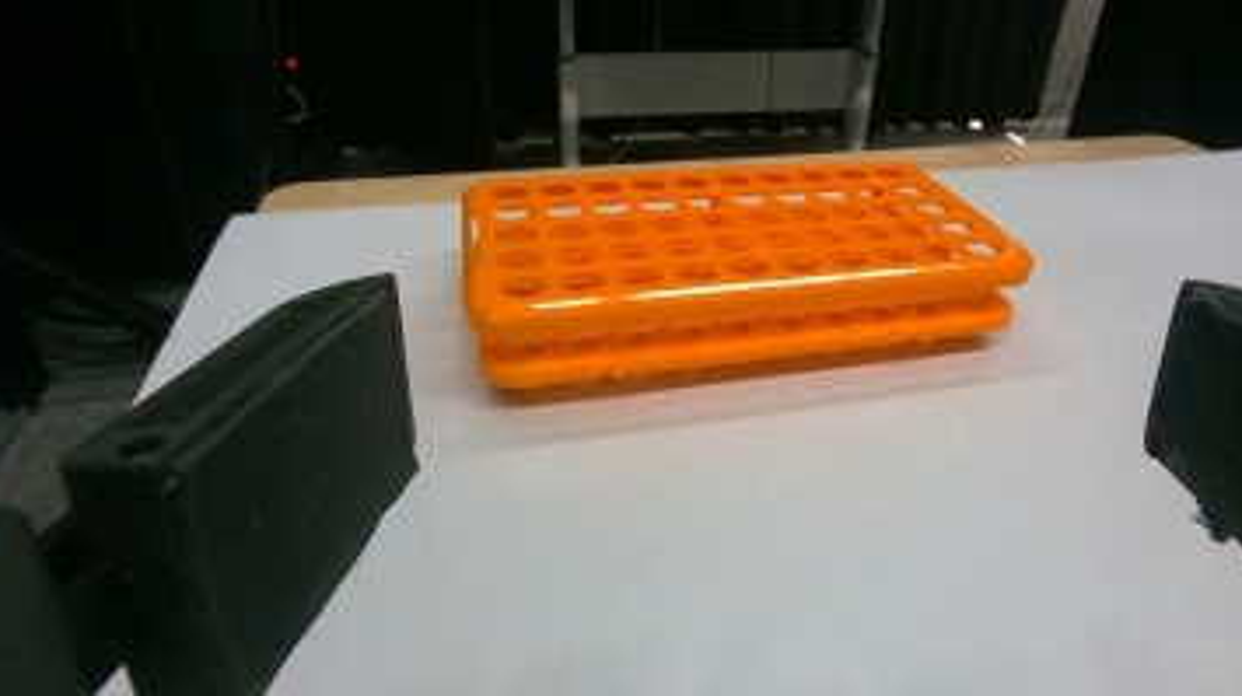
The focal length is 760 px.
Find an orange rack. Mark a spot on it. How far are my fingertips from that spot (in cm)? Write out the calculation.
Where the fingertips would meet: at (777, 321), depth ≈ 11.2 cm
Orange rack: at (736, 267), depth ≈ 31.9 cm
Ahead = object depth − fingertip depth = 31.9 − 11.2 = 20.7 cm
Right of the fingertips ≈ 0.3 cm
Down from the fingertips ≈ -1.0 cm
Distance = √(ahead² + right² + down²) = √(20.7² + 0.3² + (-1.0)²) = 20.7 cm
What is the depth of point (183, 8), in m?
1.162
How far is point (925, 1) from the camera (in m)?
2.361
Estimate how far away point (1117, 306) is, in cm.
40.0
